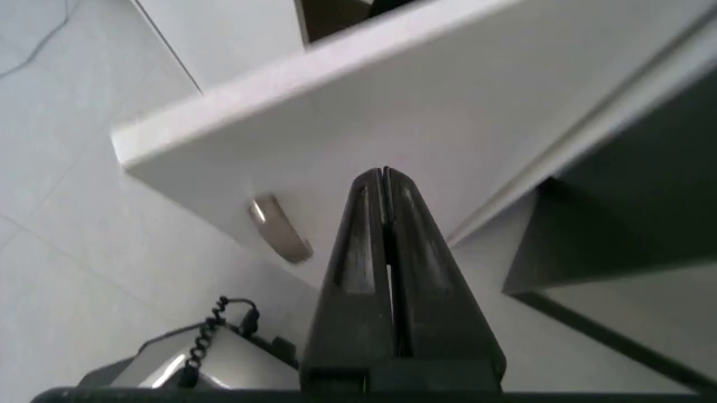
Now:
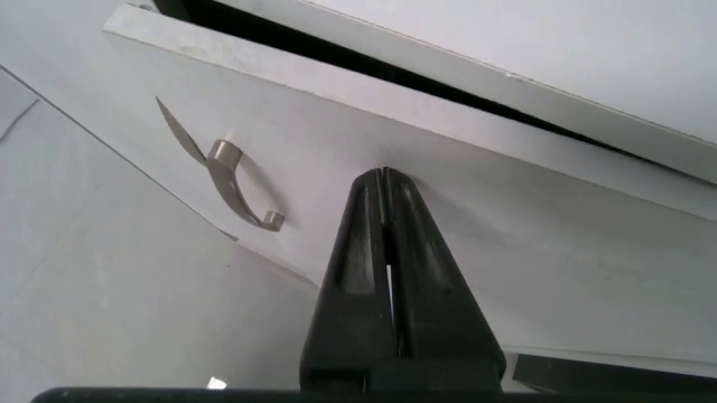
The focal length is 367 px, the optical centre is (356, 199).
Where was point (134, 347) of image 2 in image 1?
[152, 249]
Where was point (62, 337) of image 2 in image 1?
[86, 238]
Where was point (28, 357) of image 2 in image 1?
[57, 254]
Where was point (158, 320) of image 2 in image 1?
[173, 227]
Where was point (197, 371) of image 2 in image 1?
[209, 272]
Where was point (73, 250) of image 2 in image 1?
[96, 162]
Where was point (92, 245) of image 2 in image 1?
[113, 158]
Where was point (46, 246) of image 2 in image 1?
[71, 158]
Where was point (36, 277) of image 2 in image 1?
[62, 184]
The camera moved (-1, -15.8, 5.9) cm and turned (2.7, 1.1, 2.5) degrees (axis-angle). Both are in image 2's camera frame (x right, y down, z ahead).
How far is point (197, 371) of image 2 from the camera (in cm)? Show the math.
Match in image 1: (209, 272)
Lens distortion: small
With the camera's turn undone = (209, 272) rotated by (-2.7, -1.1, -2.5) degrees = (203, 297)
Shift in y = 297 - 371 = -74 px
Pixels from centre = 297 - 199 = 98 px
Depth = (focal length * move down - pixels from centre * move ahead) / shift = (367 * (-15.8) - 98 * 5.9) / (-74) = (-5798.6 - 578.2) / (-74) = -6376.8 / (-74) = 86.2 cm
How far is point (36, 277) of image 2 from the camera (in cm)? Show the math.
Match in image 1: (62, 184)
Lens distortion: small
With the camera's turn undone = (62, 184) rotated by (-2.7, -1.1, -2.5) degrees = (50, 214)
Shift in y = 214 - 277 = -63 px
Pixels from centre = 214 - 199 = 15 px
Depth = (focal length * move down - pixels from centre * move ahead) / shift = (367 * (-15.8) - 15 * 5.9) / (-63) = (-5798.6 - 88.5) / (-63) = -5887.1 / (-63) = 93.4 cm
